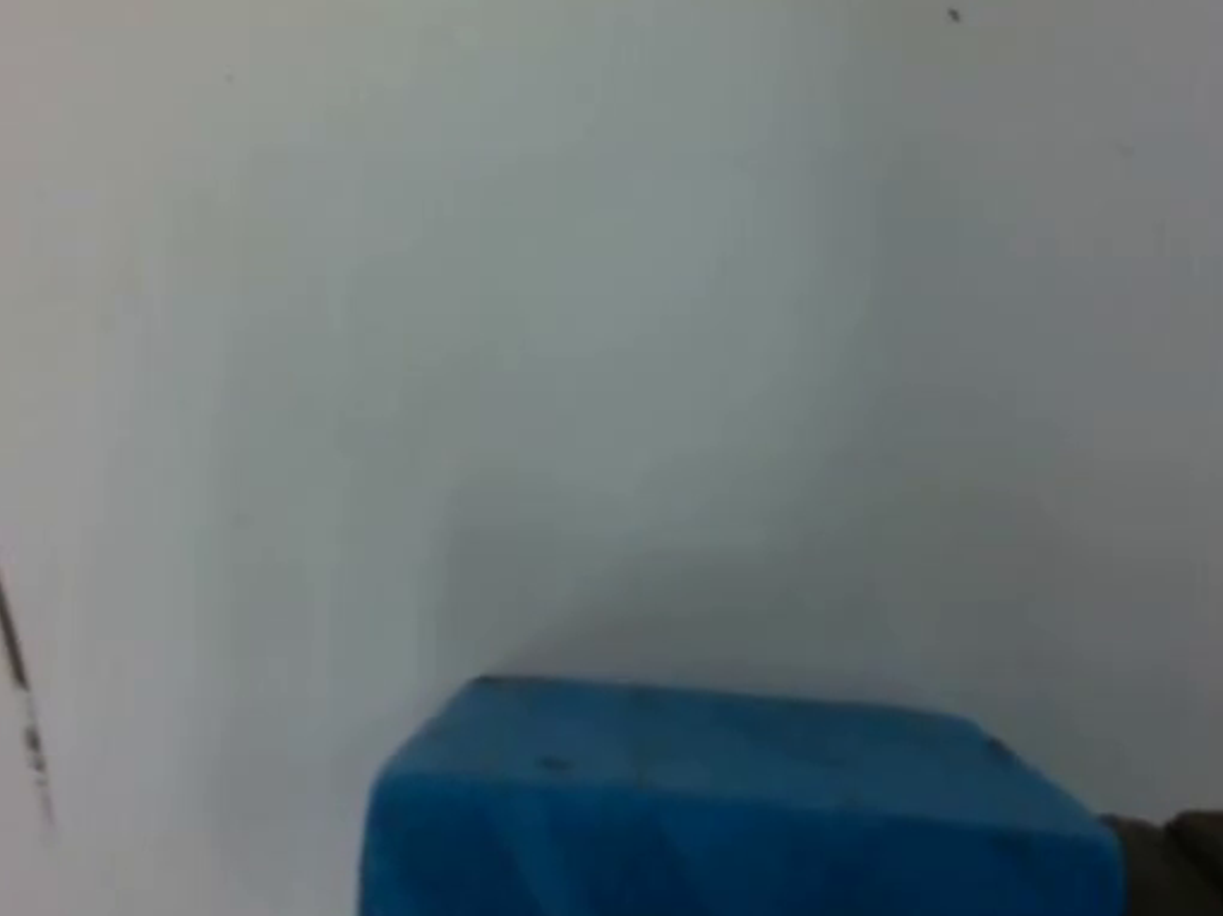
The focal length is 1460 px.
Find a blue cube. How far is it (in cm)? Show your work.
Location: (612, 871)
Edge pixels: (363, 870), (1121, 870)
Apparent span = 1121 − 363 = 758 px
Physical span ≈ 5.0 cm
Depth = focal length × physical span / apparent span = 1460 × 5.0 / 758 = 9.6 cm
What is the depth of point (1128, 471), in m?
0.15
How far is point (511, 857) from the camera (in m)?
0.10
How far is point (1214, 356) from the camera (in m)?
0.14
